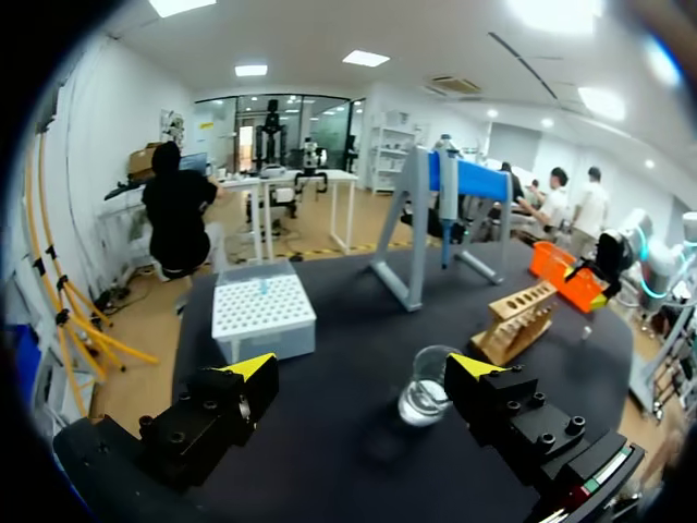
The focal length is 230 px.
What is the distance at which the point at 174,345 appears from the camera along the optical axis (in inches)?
40.51

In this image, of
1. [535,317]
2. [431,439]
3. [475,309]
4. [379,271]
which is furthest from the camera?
[379,271]

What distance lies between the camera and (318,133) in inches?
191.99

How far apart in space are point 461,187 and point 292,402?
43.3 centimetres

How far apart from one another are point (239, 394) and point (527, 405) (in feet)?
0.329

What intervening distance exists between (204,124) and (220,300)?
19.260 ft

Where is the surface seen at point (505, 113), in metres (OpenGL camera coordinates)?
(3.139, 3.433, -3.360)

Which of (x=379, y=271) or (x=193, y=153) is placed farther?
(x=193, y=153)

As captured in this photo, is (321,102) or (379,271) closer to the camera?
(379,271)

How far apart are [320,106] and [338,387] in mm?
6041

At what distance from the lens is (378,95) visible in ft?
12.135

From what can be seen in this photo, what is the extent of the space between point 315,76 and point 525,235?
4.914m

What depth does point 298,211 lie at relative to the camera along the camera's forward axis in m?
3.177

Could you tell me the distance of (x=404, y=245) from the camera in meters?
2.525

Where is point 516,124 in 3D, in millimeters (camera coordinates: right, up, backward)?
(3745, 3550, -3733)

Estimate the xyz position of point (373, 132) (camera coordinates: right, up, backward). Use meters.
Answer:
(0.265, 2.937, -4.202)

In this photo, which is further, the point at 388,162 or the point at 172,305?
the point at 388,162

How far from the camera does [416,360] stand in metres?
0.211

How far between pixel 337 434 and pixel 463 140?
251.24 inches

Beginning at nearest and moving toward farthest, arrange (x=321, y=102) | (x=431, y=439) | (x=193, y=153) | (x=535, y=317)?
(x=431, y=439) < (x=535, y=317) < (x=193, y=153) < (x=321, y=102)

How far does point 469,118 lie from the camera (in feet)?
14.732

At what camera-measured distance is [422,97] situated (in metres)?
3.916

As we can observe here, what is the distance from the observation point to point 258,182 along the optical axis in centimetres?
146.4
